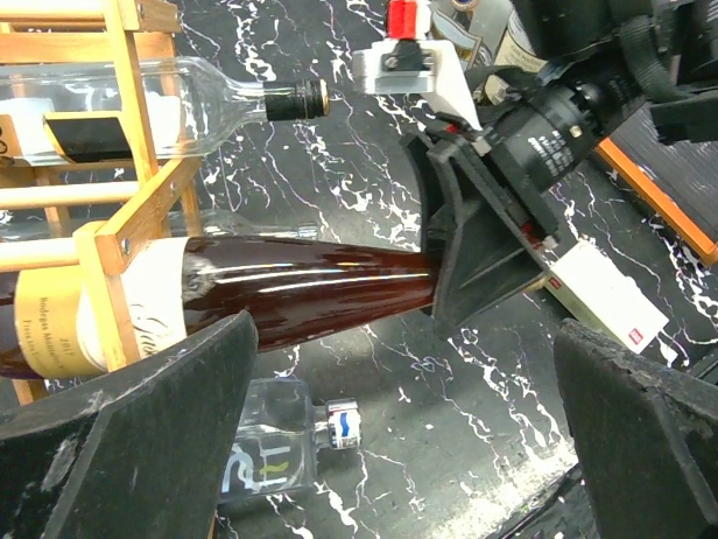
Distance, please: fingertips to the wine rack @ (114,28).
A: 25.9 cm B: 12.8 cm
A
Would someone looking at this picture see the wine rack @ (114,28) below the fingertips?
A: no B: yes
A
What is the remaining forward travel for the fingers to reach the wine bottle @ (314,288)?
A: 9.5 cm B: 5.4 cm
A
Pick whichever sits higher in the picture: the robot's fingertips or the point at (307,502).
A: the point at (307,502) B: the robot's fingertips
B
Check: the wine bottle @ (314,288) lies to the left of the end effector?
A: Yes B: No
A
